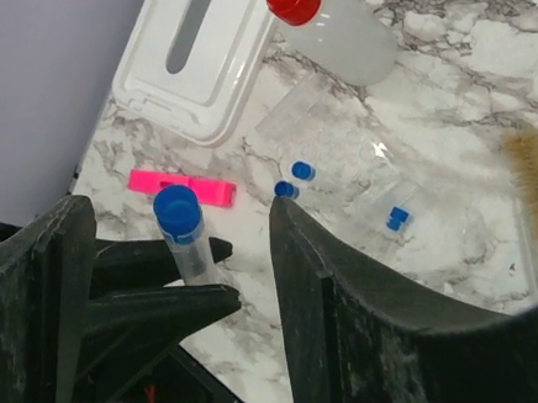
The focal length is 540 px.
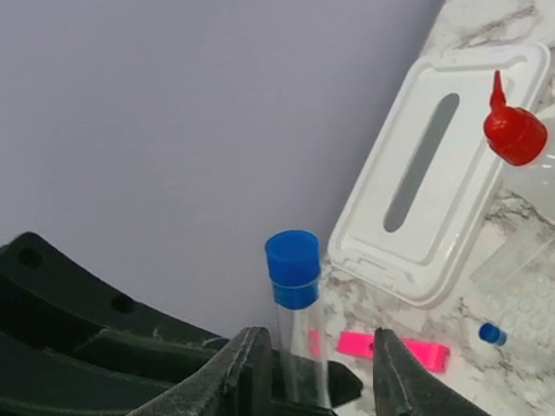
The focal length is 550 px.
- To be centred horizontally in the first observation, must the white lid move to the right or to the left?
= right
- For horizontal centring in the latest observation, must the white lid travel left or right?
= left
